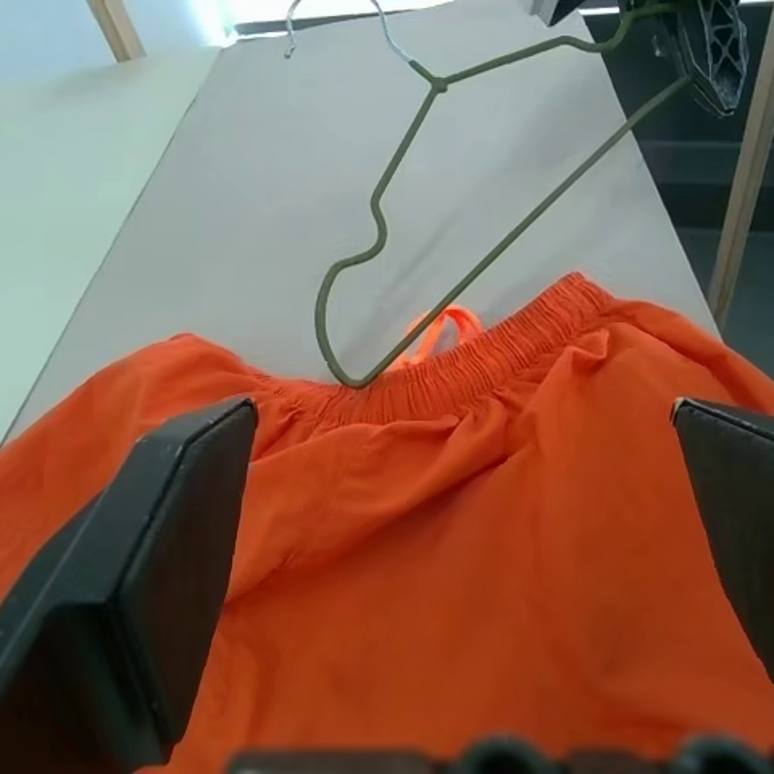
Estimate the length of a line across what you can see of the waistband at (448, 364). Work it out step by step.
Physical size ≈ 14.2 cm
Opposite edges: (305, 412), (600, 314)
Apparent size = √((600 − 305)² + (412 − 314)²) = 311 px
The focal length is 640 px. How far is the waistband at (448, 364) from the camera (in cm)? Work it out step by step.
Distance from the camera = focal length × physical size / apparent size = 640 × 14.2 / 311 = 29.2 cm
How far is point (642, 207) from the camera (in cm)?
39.0
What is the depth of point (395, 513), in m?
0.255
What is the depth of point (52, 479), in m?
0.295
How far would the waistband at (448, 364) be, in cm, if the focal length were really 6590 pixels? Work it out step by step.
Distance from the camera = focal length × physical size / apparent size = 6590 × 14.2 / 311 = 300.9 cm
